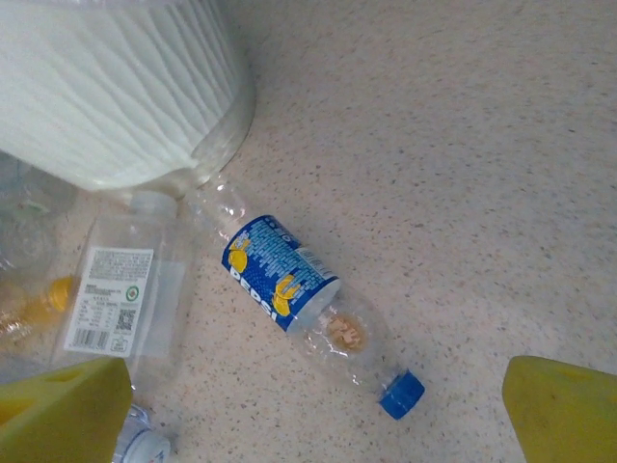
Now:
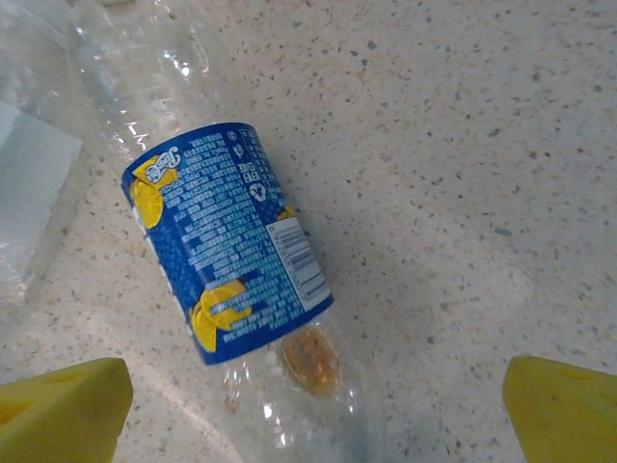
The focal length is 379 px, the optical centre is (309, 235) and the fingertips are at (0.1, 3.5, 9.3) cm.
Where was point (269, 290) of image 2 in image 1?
[305, 274]
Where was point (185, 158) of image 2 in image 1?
[251, 233]
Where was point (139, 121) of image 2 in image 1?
[222, 228]
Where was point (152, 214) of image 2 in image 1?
[242, 262]
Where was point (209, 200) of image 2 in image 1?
[266, 245]
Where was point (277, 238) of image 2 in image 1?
[301, 254]
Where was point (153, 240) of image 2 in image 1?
[245, 276]
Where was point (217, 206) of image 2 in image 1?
[270, 247]
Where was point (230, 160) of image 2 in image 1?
[270, 228]
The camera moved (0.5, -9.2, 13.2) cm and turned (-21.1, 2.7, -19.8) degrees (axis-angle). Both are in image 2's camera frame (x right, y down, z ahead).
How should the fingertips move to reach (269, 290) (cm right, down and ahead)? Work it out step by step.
In image 1: (305, 274)
Lens distortion: small
Corrected for the turn = (305, 274) rotated by (21.1, -2.7, 19.8) degrees = (298, 128)
Shift in y = 128 − 290 = -162 px
Pixels from centre = 128 − 235 = -107 px
Depth = (focal length × move down − pixels from centre × move ahead) ÷ shift = (379 × (-9.2) − (-107) × 13.2) ÷ (-162) = (-3486.8 − (-1412.4)) ÷ (-162) = -2074.4 ÷ (-162) = 12.8 cm
Right of the camera = (x − centre x) × depth ÷ focal length = (269 − 309) × 12.8 ÷ 379 = -1.4 cm
Down from the camera = (y − centre y) × depth ÷ focal length = (290 − 235) × 12.8 ÷ 379 = 1.9 cm
Offset = (right, down, depth) − fingertips = (-1.4, 1.9, 12.8) − (0.1, 3.5, 9.3) = (-1.5, -1.6, 3.5) cm
Would the fingertips close on that exact spot? no
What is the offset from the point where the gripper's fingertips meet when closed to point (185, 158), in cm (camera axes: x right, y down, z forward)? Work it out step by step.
In image 1: (251, 233)
Lens distortion: small
Corrected for the turn = (251, 233) rotated by (21.1, -2.7, 19.8) degrees = (257, 63)
Shift in y = 63 − 158 = -95 px
Pixels from centre = 63 − 235 = -172 px
Depth = (focal length × move down − pixels from centre × move ahead) ÷ shift = (379 × (-9.2) − (-172) × 13.2) ÷ (-95) = (-3486.8 − (-2270.4)) ÷ (-95) = -1216.4 ÷ (-95) = 12.8 cm
Right of the camera = (x − centre x) × depth ÷ focal length = (185 − 309) × 12.8 ÷ 379 = -4.2 cm
Down from the camera = (y − centre y) × depth ÷ focal length = (158 − 235) × 12.8 ÷ 379 = -2.6 cm
Offset = (right, down, depth) − fingertips = (-4.2, -2.6, 12.8) − (0.1, 3.5, 9.3) = (-4.3, -6.1, 3.5) cm
Would the fingertips close on that exact spot? no
